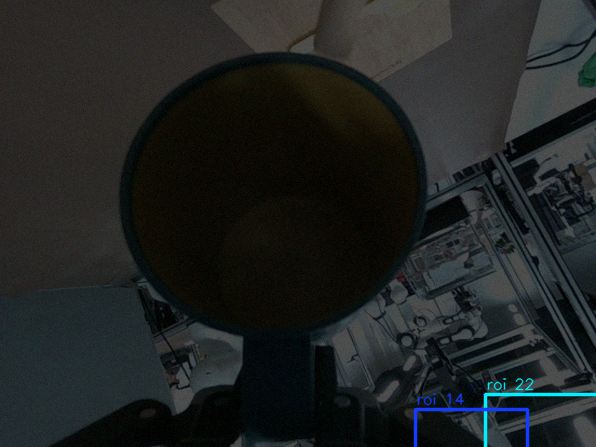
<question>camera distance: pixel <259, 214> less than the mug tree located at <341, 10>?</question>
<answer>yes</answer>
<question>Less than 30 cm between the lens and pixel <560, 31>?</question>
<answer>no</answer>
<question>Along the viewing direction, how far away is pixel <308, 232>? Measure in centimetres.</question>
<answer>18.8</answer>
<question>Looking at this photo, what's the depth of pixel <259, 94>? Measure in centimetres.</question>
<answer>12.8</answer>
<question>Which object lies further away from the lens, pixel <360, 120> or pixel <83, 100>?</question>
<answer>pixel <83, 100></answer>
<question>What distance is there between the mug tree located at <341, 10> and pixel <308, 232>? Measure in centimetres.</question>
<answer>15.7</answer>
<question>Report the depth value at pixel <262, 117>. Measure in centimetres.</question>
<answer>13.8</answer>
